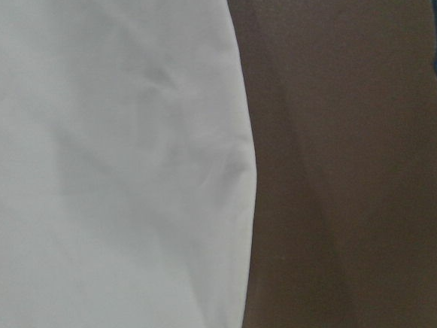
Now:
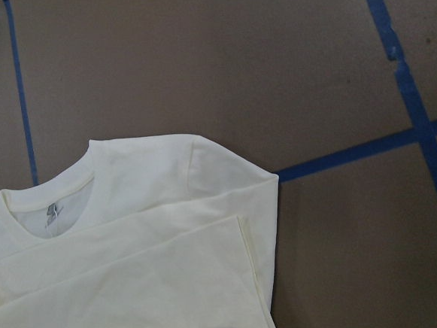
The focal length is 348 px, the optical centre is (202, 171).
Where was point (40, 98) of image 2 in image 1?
out of view
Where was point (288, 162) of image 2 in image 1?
out of view
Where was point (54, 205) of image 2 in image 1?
out of view
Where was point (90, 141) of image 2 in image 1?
out of view
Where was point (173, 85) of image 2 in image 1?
out of view
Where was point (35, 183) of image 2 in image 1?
out of view
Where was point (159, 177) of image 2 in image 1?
out of view
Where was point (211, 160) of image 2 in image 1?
out of view
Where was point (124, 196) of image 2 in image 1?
out of view
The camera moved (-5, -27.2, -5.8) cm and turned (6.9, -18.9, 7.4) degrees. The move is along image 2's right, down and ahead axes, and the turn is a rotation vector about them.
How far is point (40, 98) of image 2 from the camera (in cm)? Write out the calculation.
In image 1: out of view, so can't triangulate
Depth ≈ 43.1 cm
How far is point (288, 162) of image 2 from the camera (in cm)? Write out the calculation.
In image 1: out of view, so can't triangulate
Depth ≈ 27.6 cm
